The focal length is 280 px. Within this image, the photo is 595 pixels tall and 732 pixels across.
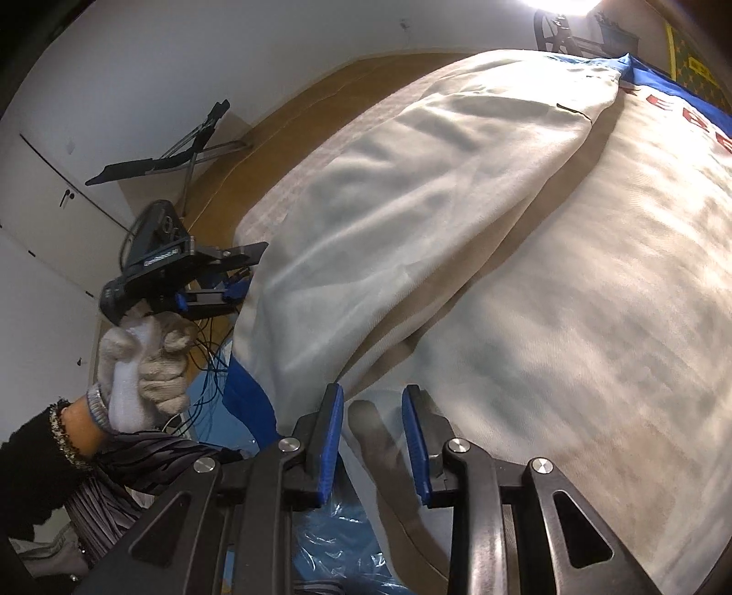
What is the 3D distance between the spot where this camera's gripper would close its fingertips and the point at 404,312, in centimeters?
4.2

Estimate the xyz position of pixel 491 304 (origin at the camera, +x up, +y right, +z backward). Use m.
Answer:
(0.006, 0.064, -0.136)

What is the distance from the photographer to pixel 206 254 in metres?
0.18

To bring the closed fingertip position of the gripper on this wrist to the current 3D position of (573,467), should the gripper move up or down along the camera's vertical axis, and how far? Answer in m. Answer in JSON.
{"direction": "down", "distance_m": 0.030}

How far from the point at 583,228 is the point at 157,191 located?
2184 mm

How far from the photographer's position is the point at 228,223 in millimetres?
1060

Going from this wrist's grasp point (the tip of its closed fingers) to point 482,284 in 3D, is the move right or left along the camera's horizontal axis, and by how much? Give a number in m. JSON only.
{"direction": "right", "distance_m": 0.061}

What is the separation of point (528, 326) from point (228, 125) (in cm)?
219.7

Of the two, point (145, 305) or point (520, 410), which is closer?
point (520, 410)

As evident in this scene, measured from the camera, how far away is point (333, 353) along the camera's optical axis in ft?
0.43

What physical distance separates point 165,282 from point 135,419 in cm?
12.5

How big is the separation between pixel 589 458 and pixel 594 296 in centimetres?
8.3

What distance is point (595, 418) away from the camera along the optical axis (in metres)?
0.09

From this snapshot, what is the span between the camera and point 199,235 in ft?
3.82

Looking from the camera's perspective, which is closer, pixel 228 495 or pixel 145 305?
pixel 228 495

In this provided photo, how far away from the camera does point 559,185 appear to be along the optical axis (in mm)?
145

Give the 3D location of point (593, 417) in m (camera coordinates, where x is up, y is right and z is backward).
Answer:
(-0.046, 0.105, -0.092)

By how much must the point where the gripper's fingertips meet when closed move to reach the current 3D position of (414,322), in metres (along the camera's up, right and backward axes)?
(0.034, 0.022, -0.007)

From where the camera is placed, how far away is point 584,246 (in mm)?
126

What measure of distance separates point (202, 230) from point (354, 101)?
1.03 m

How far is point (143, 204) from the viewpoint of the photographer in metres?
1.38

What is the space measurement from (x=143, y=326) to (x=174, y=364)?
0.04m

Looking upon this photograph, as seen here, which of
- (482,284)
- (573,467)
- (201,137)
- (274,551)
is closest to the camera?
(274,551)

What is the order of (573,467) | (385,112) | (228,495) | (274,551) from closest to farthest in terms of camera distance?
(274,551)
(228,495)
(573,467)
(385,112)

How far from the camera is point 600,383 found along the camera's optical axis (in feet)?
0.32

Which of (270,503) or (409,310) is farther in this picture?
(409,310)

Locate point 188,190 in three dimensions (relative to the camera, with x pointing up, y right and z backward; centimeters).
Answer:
(88.1, -124.4, -153.7)
